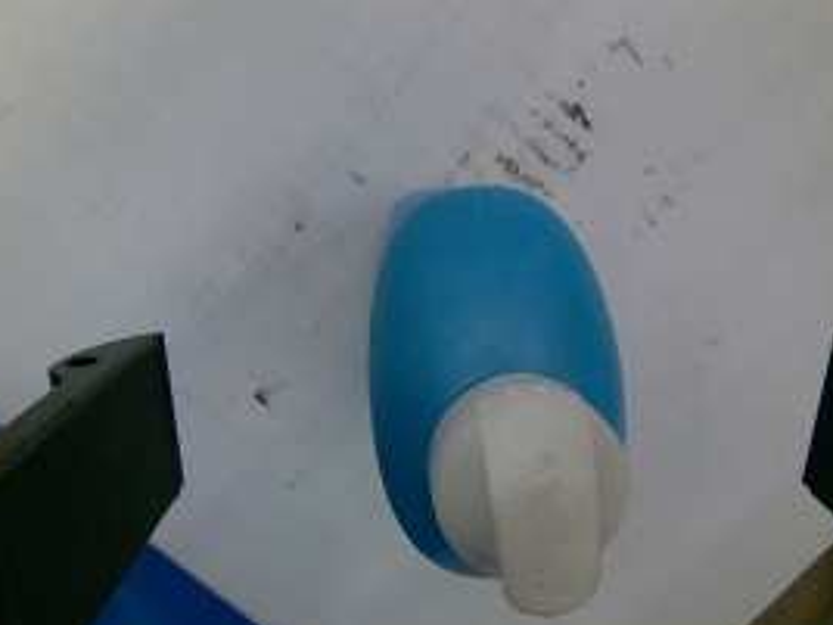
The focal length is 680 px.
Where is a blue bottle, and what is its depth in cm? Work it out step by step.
Pixel: (492, 352)
Edges: (371, 407), (622, 395)
Size in pixels = √((622 − 371)² + (407 − 395)²) = 251 px
True size ≈ 5.0 cm
Distance = focal length × true size / size in pixels = 680 × 5.0 / 251 = 13.5 cm
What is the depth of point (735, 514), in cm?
32.5
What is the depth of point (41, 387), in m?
0.29
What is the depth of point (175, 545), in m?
0.31
